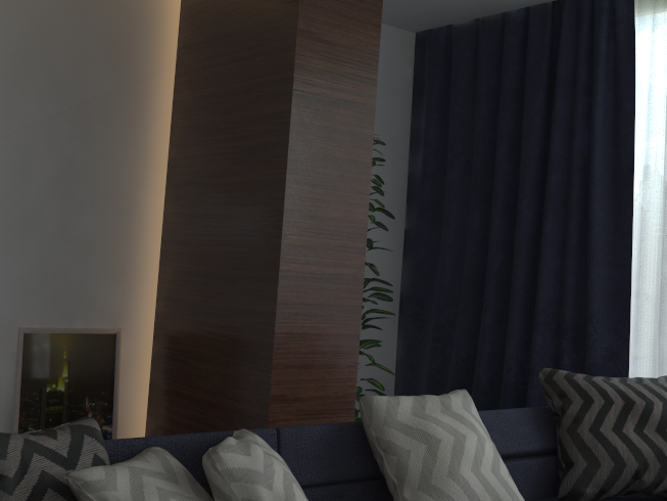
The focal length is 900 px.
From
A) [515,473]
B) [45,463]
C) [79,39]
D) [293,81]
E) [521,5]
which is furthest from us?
[521,5]

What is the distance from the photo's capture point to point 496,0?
15.6 ft

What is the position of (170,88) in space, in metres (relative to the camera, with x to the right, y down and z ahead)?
(-0.84, -0.84, 4.66)

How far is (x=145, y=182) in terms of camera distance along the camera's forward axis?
460 cm

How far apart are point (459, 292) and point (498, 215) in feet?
1.76

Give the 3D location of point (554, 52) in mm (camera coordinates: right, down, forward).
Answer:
(1182, -1059, 4750)

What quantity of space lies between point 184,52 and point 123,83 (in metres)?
0.34

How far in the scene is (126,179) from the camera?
4.53m

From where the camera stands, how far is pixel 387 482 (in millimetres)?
2610

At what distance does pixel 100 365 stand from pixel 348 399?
1306 millimetres

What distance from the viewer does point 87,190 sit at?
14.5 ft

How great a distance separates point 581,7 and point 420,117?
4.17 ft

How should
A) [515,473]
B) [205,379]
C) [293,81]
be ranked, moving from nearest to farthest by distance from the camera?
1. [515,473]
2. [293,81]
3. [205,379]

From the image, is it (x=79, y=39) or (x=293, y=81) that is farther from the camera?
(x=79, y=39)

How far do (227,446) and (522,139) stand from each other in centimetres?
311

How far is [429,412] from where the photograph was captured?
8.98 feet

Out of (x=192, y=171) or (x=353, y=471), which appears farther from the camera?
(x=192, y=171)

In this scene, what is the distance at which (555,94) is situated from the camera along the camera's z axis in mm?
4629

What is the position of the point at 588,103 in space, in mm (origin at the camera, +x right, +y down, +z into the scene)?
(1311, -752, 4553)

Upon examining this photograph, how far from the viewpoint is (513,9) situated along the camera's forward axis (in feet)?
16.0

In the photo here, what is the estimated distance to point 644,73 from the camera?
436cm

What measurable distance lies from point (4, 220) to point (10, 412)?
2.88ft

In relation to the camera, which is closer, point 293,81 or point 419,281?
point 293,81
